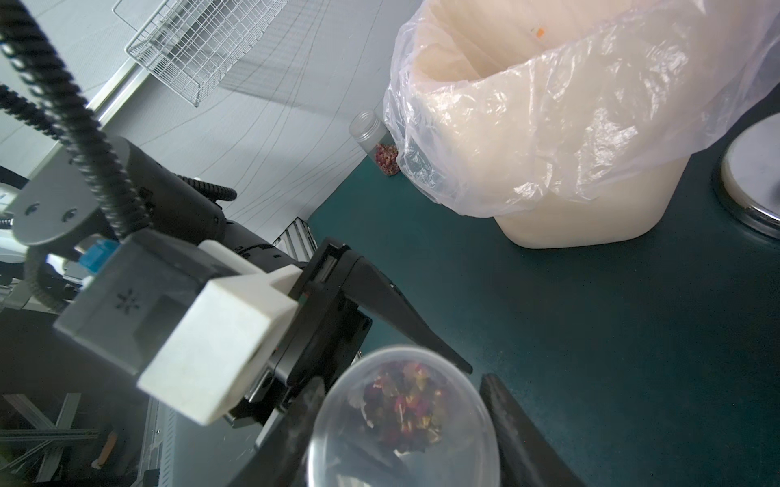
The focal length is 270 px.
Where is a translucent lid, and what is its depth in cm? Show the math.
Pixel: (402, 427)
Endpoints: (317, 416), (488, 416)
Size in the image = 488 - 317 = 171 px
Physical size ~ 5.0 cm
Distance = focal length * physical size / size in the image = 270 * 5.0 / 171 = 7.9 cm
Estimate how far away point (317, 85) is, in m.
0.605
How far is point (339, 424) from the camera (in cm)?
7.9
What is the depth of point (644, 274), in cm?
30.6
